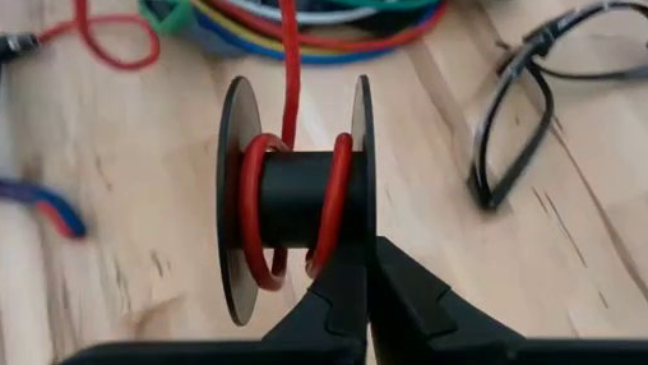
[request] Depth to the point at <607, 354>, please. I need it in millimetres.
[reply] 34 millimetres
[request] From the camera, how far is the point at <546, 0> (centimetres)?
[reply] 26.2 centimetres
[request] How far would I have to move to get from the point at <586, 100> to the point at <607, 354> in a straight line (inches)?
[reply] 9.9 inches
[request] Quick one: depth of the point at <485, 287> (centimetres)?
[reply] 21.3 centimetres
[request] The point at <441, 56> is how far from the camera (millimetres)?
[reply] 255 millimetres
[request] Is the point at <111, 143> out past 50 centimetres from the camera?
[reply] No
